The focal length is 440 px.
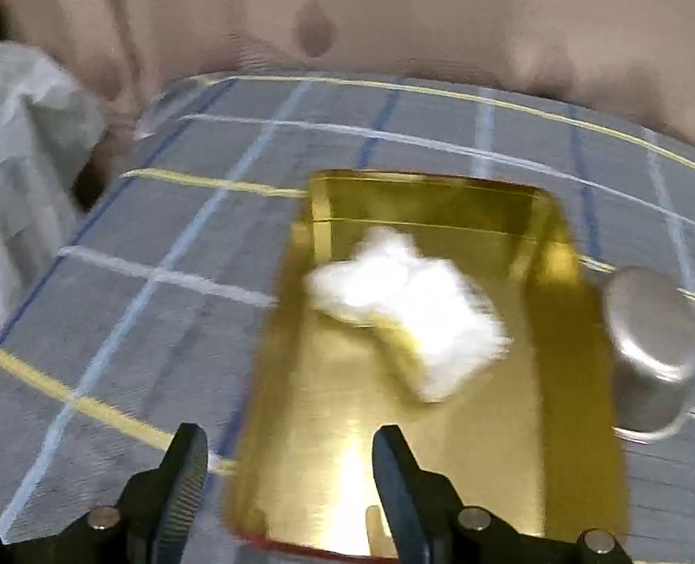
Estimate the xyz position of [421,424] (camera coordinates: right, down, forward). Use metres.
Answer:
(0.042, 0.077, 0.228)

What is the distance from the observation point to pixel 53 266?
30.7 centimetres

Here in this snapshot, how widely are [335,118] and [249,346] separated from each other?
278 mm

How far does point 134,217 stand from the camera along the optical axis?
343mm

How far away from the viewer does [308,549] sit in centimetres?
14.7

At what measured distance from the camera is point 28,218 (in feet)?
2.058

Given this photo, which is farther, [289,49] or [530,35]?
[289,49]

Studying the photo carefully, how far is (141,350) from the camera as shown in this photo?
10.09 inches

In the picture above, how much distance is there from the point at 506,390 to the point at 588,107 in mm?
401

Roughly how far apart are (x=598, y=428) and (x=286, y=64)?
1.770 feet

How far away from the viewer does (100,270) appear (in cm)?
30.3

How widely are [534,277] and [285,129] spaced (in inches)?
11.01

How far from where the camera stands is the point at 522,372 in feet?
0.812

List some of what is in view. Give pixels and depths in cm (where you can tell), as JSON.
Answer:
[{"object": "upturned steel bowl", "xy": [651, 352], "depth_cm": 21.1}, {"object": "crumpled white cloth", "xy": [409, 302], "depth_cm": 22.8}, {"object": "gold tin box", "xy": [437, 465]}]

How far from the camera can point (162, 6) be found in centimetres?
42.0

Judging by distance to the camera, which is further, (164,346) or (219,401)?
(164,346)

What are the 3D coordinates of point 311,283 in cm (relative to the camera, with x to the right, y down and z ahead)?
(-2.1, 0.1, 25.8)

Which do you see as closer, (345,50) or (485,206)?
(485,206)
